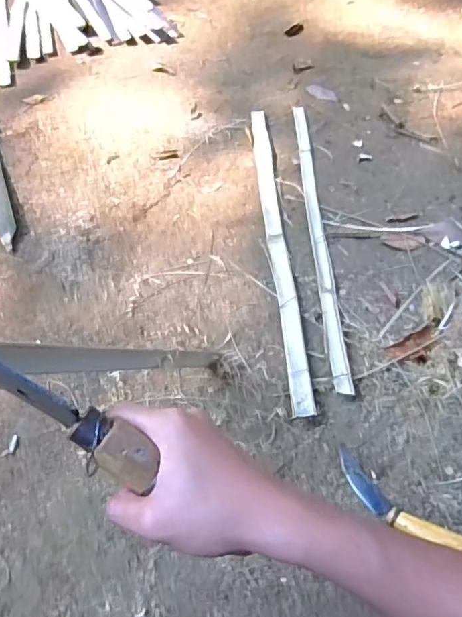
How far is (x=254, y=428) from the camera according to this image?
2.688ft

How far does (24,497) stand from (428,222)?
0.954 metres

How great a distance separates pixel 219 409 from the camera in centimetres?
83.8

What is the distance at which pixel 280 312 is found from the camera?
95.7cm

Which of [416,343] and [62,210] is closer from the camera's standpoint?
[416,343]

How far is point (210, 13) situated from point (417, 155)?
107.6 centimetres

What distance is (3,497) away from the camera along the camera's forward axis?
762 mm

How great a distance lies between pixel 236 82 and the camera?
5.105 ft

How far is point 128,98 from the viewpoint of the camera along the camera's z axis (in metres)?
1.464

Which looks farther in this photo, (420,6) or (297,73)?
(420,6)

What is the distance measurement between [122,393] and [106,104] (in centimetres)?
93.2

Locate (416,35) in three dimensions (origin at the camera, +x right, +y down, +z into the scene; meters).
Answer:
(0.668, -0.987, 1.883)

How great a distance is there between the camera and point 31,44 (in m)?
1.643

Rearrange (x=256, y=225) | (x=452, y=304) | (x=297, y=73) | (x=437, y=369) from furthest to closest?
(x=297, y=73) > (x=256, y=225) > (x=452, y=304) > (x=437, y=369)

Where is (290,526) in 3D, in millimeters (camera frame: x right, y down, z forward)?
(36, 130, 313)

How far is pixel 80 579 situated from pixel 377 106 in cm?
136.1

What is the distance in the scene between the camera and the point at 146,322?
945mm

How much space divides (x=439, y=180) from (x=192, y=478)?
115.1 cm

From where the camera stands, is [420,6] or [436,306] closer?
[436,306]

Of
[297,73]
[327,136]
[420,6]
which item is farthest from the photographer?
[420,6]

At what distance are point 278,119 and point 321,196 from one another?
0.339 metres

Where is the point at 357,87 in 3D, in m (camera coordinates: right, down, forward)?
(0.371, -0.650, 1.530)

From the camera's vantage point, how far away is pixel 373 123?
1.413 m
